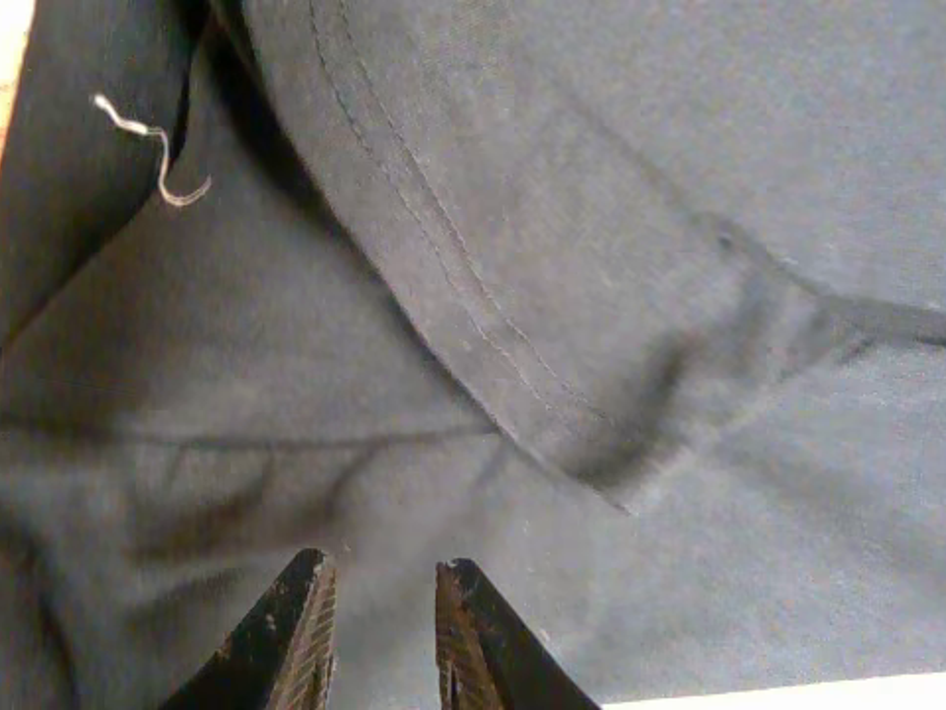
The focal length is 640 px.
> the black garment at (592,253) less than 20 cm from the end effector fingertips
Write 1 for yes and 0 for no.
1
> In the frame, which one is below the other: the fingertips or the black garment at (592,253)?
the fingertips
